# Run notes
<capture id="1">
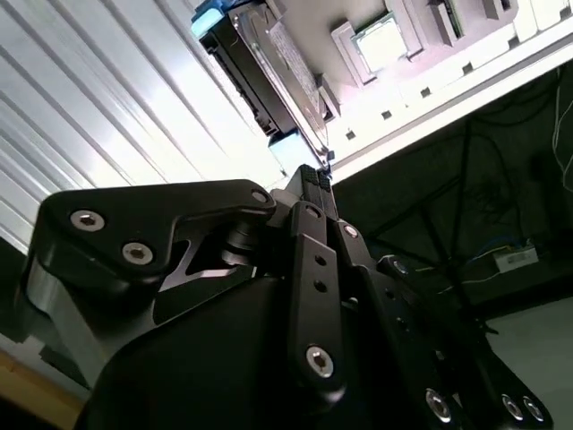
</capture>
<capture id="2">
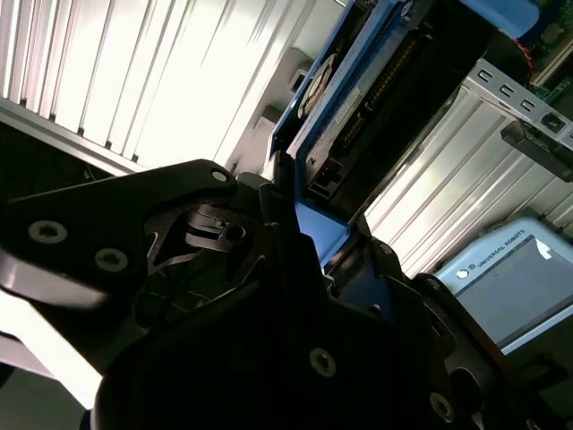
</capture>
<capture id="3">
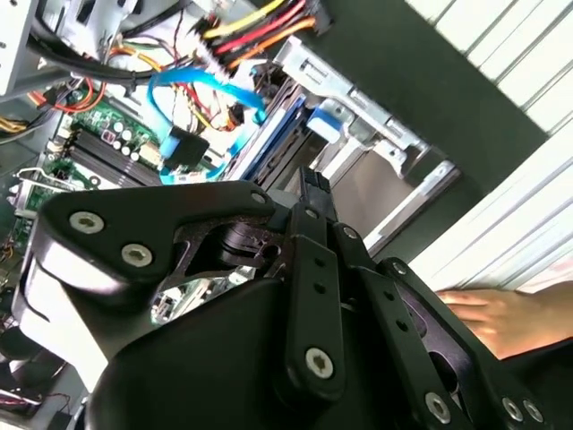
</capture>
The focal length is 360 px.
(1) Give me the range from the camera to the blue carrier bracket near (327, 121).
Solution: The blue carrier bracket near (327, 121) sits 0.171 m from the camera.
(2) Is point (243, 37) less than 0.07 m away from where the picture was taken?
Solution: no
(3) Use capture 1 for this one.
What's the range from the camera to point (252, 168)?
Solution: Seen from the camera, point (252, 168) lies at a depth of 0.390 m.
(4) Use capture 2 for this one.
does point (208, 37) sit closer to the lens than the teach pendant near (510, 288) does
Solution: yes
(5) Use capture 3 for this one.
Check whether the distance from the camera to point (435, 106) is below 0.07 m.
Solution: no
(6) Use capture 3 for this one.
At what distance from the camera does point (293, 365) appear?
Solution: Point (293, 365) has a depth from the camera of 0.061 m.
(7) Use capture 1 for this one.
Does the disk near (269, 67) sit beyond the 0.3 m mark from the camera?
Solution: no
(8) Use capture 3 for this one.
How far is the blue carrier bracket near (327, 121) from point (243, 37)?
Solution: The vector from the blue carrier bracket near (327, 121) to point (243, 37) has a length of 0.055 m.
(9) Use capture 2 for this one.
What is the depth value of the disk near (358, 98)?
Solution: The distance between the camera and the disk near (358, 98) comes out to 0.126 m.
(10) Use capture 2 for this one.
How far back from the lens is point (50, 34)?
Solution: In camera coordinates, point (50, 34) has a depth of 0.426 m.
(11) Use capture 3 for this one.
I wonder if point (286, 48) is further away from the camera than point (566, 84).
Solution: no
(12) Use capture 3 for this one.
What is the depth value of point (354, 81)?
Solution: The distance between the camera and point (354, 81) comes out to 0.150 m.
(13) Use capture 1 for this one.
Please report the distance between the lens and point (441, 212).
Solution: The photo places point (441, 212) at a depth of 1.341 m.
